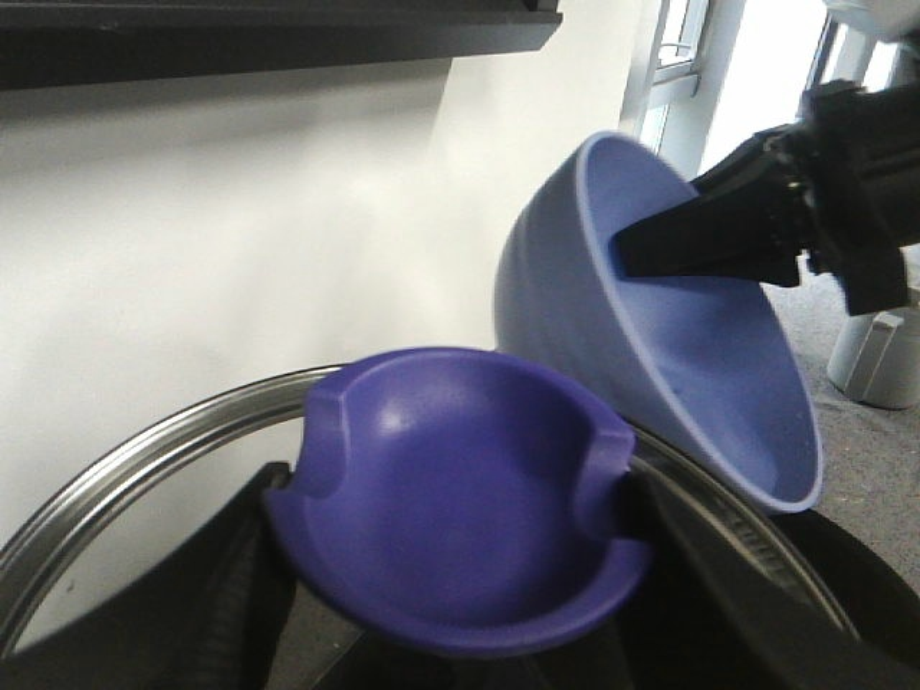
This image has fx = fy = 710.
### How far away does the dark-blue lid handle at pixel 459,518 sit from the point where this was shot, in cm? No need to be exact.
11 cm.

### How far away does the tilted light-blue bowl at pixel 677,345 sit from the point where this was shot, in cm? No need to be exact.
31 cm.

### Estimate the dark-blue lid handle at pixel 459,518's real width, not how big it looks in the image. (Unit: cm) No need to be exact.
6 cm.

